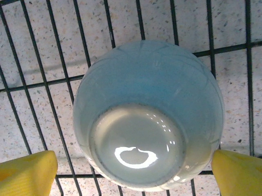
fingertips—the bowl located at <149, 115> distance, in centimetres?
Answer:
3.3 cm
